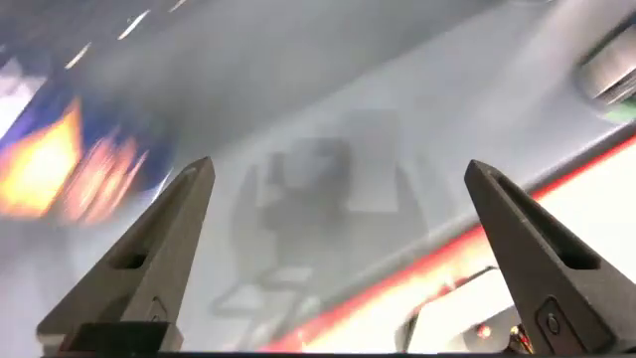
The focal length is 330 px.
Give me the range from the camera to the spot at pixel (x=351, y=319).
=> 0.204 meters
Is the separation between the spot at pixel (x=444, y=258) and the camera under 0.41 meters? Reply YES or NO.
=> YES
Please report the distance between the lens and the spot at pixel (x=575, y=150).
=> 0.214 meters
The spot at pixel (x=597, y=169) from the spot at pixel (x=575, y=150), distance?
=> 0.017 meters
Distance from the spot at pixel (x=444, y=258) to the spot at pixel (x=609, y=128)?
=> 0.142 meters
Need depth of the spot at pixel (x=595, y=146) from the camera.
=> 0.213 meters
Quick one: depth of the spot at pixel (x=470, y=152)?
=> 0.223 meters
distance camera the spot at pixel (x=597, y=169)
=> 0.210 meters
